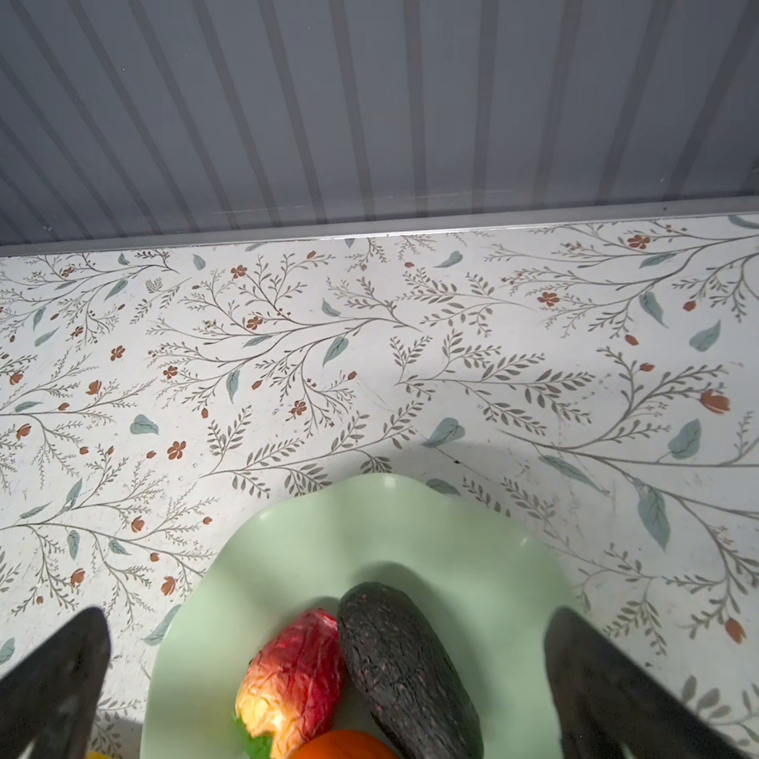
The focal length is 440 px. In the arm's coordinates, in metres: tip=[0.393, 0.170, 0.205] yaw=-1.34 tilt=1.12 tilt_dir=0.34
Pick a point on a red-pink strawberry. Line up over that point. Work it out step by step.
Red-pink strawberry: pixel (297, 678)
Where the gripper would land: (392, 687)
Gap right in the picture ≈ -0.047 m
Gap up in the picture ≈ 0.005 m
Picture right, in the arm's axes = (cos(yaw), sin(yaw)) = (cos(-1.34), sin(-1.34)) = (0.229, -0.973)
Picture up, in the arm's axes = (-sin(yaw), cos(yaw)) = (0.973, 0.229)
Move = gap right × picture right + gap up × picture up = -0.047 × (0.229, -0.973) + 0.005 × (0.973, 0.229) = (-0.006, 0.047) m
Target = tip + move = (0.393, 0.170) + (-0.006, 0.047) = (0.387, 0.217) m
Length of the move = √((-0.006)² + 0.047²) = 0.047 m
Lined up before moving (within 0.02 m)? 0.047 ≥ 0.02, so no
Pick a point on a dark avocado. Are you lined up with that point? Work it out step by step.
Dark avocado: pixel (405, 671)
Where the gripper would land: (392, 687)
Gap right in the picture ≈ 0.006 m
Gap up in the picture ≈ 0.006 m
Picture right, in the arm's axes = (cos(yaw), sin(yaw)) = (cos(-1.34), sin(-1.34)) = (0.229, -0.973)
Picture up, in the arm's axes = (-sin(yaw), cos(yaw)) = (0.973, 0.229)
Move = gap right × picture right + gap up × picture up = 0.006 × (0.229, -0.973) + 0.006 × (0.973, 0.229) = (0.007, -0.004) m
Target = tip + move = (0.393, 0.170) + (0.007, -0.004) = (0.400, 0.166) m
Length of the move = √(0.007² + (-0.004)²) = 0.008 m
Lined up (within 0.02 m)? 0.008 < 0.02, so yes
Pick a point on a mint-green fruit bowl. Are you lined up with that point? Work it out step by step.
Mint-green fruit bowl: pixel (307, 549)
Where the gripper would land: (392, 687)
Gap right in the picture ≈ -0.045 m
Gap up in the picture ≈ 0.066 m
Picture right, in the arm's axes = (cos(yaw), sin(yaw)) = (cos(-1.34), sin(-1.34)) = (0.229, -0.973)
Picture up, in the arm's axes = (-sin(yaw), cos(yaw)) = (0.973, 0.229)
Move = gap right × picture right + gap up × picture up = -0.045 × (0.229, -0.973) + 0.066 × (0.973, 0.229) = (0.054, 0.059) m
Target = tip + move = (0.393, 0.170) + (0.054, 0.059) = (0.447, 0.229) m
Length of the move = √(0.054² + 0.059²) = 0.080 m
Lined up (within 0.02 m)? 0.080 ≥ 0.02, so no
